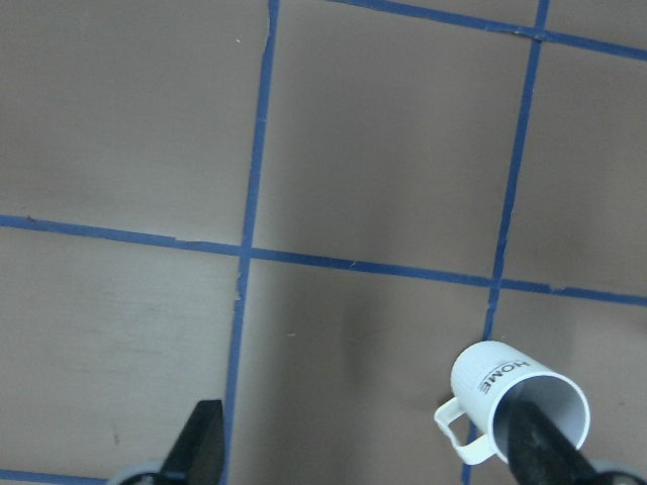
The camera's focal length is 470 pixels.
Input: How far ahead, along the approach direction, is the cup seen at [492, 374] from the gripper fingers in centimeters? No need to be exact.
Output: Approximately 22 centimetres
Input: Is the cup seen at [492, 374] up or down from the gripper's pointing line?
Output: Down
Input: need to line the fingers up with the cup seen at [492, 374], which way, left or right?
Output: Right
